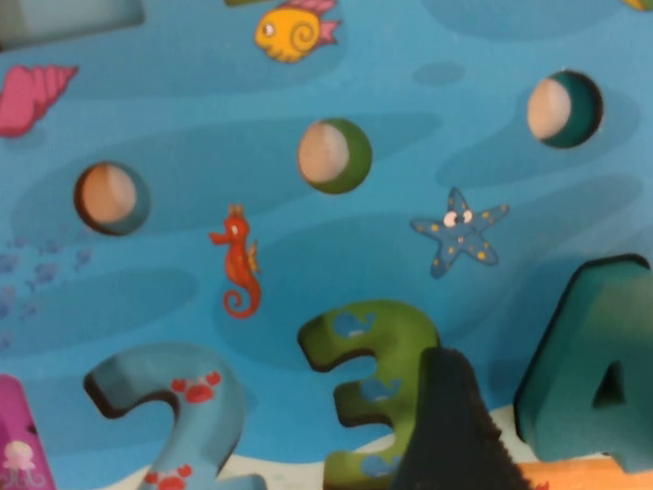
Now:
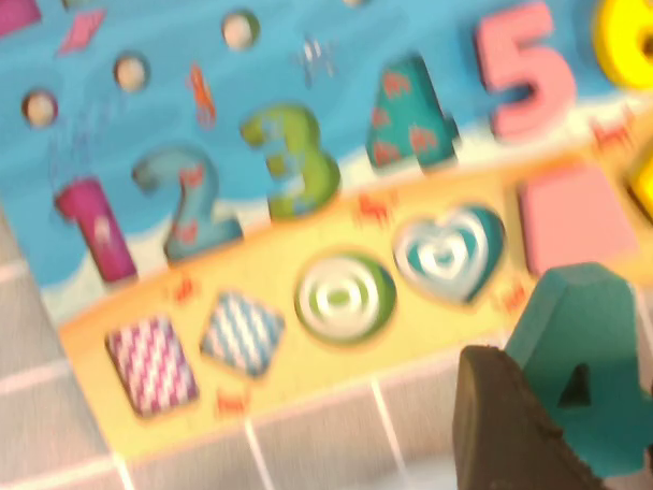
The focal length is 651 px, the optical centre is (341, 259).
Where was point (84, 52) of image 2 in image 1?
[20, 144]
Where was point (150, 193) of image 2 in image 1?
[115, 417]
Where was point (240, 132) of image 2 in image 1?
[297, 337]
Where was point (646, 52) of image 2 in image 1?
out of view
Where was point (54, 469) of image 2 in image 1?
out of view
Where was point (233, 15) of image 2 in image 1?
[323, 125]
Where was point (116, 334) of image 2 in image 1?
out of view
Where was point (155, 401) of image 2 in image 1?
out of view
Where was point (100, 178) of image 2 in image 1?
[22, 379]
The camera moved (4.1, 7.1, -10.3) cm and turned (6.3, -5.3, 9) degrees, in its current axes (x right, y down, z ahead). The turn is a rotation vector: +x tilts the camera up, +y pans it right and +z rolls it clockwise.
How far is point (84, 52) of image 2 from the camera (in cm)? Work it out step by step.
Same point in image 1: (20, 144)
Lens distortion: small
With the camera's turn undone = (20, 144) rotated by (-6.3, 5.3, -9) degrees = (86, 264)
Shift in y = 264 − 52 = 212 px
Pixels from centre = 264 − 259 = 5 px
Depth = (focal length × move down − pixels from centre × move ahead) ÷ shift = (651 × 7.1 − 5 × (-10.3)) ÷ 212 = (4622.1 − (-51.5)) ÷ 212 = 4673.6 ÷ 212 = 22.0 cm
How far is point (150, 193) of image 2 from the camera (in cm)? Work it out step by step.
Same point in image 1: (115, 417)
Lens distortion: small
With the camera's turn undone = (115, 417) rotated by (-6.3, 5.3, -9) degrees = (207, 519)
Shift in y = 519 − 193 = 326 px
Pixels from centre = 519 − 259 = 260 px
Depth = (focal length × move down − pixels from centre × move ahead) ÷ shift = (651 × 7.1 − 260 × (-10.3)) ÷ 326 = (4622.1 − (-2678)) ÷ 326 = 7300.1 ÷ 326 = 22.4 cm
